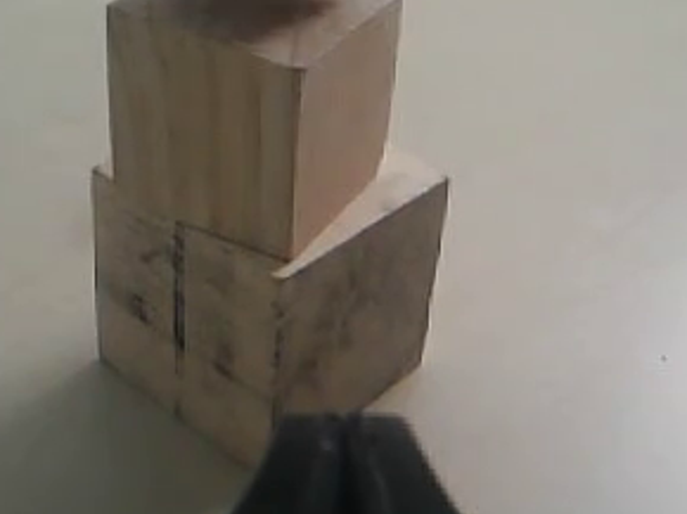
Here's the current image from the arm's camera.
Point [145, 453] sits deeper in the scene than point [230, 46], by 83 mm.
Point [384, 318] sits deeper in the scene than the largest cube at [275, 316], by 50 mm.
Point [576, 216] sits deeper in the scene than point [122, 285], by 121 mm.
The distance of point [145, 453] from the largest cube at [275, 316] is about 77 mm.
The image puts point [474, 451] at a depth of 382 mm.
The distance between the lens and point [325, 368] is 361 mm.
